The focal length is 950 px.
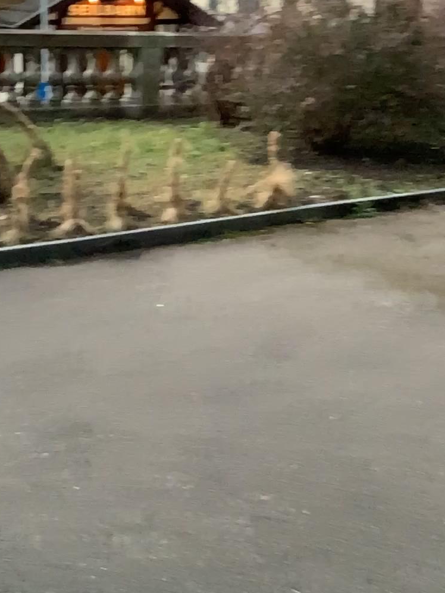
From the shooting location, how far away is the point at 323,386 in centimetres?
378

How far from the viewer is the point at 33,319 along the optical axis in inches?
172

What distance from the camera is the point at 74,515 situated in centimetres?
284

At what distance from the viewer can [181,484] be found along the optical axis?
9.94 ft

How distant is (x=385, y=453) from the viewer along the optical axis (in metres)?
3.27

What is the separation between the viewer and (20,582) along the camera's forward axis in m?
2.53

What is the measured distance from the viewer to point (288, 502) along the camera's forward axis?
2.95 metres

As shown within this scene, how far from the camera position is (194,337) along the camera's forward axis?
4.24 m
